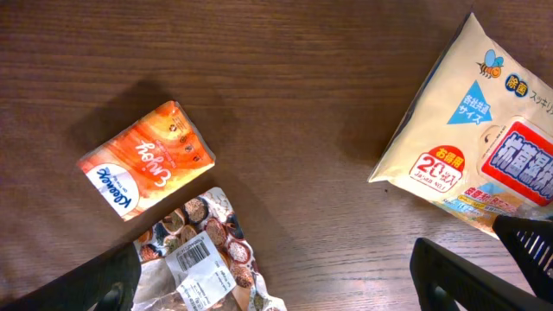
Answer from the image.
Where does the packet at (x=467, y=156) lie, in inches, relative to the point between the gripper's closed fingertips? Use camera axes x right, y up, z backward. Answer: (5.8, 1.3, -4.6)
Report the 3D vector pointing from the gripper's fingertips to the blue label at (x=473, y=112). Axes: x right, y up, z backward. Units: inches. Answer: (5.8, 2.6, -4.4)
